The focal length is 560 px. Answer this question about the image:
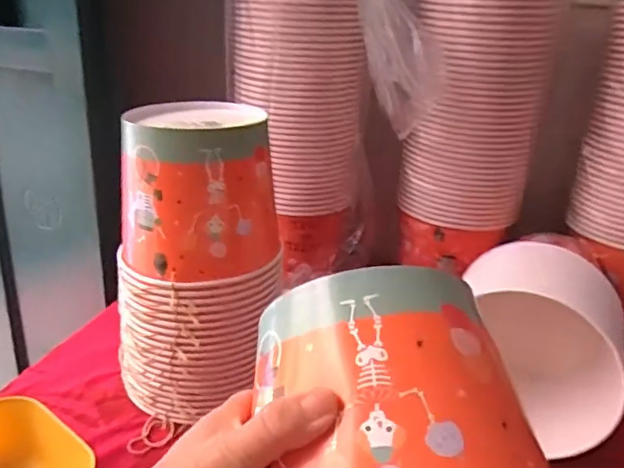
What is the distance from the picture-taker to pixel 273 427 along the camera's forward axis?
24.3 cm

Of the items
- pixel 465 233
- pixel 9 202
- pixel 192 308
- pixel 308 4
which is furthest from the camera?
pixel 9 202

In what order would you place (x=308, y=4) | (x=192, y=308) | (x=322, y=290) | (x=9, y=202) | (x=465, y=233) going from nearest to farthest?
(x=322, y=290) < (x=192, y=308) < (x=308, y=4) < (x=465, y=233) < (x=9, y=202)

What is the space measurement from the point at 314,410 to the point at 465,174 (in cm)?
50.4

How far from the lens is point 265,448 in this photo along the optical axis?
242 millimetres

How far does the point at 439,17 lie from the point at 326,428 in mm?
535

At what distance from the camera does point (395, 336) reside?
0.875 ft

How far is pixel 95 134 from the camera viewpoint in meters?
0.697

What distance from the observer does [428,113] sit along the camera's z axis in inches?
27.12

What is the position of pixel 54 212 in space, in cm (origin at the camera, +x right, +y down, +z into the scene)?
(-37.5, -3.1, 80.3)

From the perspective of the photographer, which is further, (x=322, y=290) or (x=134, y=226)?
(x=134, y=226)

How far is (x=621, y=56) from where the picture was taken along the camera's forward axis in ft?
2.145

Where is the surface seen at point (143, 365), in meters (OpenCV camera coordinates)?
(-0.163, 0.127, 0.537)

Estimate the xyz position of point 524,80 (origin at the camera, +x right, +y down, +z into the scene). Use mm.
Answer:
(240, -174, 646)

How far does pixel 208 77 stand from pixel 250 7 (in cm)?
17.7

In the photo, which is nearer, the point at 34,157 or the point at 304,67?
the point at 304,67

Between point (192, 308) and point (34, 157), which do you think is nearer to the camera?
point (192, 308)

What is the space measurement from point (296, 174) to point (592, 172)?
363mm

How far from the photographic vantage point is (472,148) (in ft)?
2.226

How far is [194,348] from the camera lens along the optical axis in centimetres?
50.2

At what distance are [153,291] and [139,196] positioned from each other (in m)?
0.085

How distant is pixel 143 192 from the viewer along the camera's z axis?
1.582 feet

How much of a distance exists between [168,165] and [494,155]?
15.63 inches
